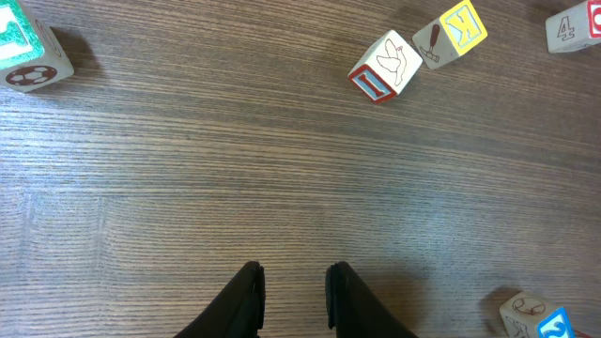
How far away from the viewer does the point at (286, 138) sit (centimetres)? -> 20.3 cm
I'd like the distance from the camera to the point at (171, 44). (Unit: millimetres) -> 185 mm
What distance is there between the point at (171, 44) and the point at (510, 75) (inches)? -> 10.3 in
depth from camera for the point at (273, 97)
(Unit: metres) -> 0.201 m
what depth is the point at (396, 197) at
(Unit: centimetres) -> 22.3 cm
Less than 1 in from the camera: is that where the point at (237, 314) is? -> no
